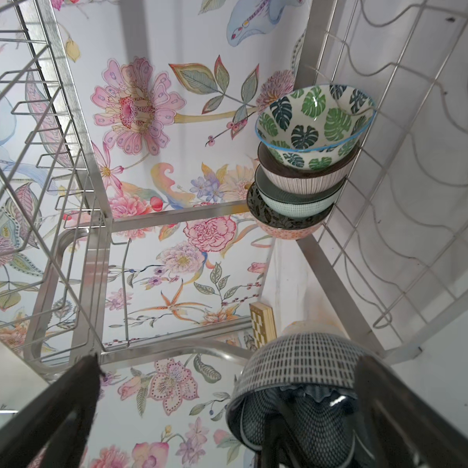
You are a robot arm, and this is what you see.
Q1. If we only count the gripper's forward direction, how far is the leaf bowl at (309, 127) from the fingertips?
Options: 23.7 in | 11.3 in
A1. 11.3 in

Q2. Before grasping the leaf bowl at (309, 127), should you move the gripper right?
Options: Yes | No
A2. Yes

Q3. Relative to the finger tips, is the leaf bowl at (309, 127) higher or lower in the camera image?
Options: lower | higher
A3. higher

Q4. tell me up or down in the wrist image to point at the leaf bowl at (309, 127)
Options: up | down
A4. up

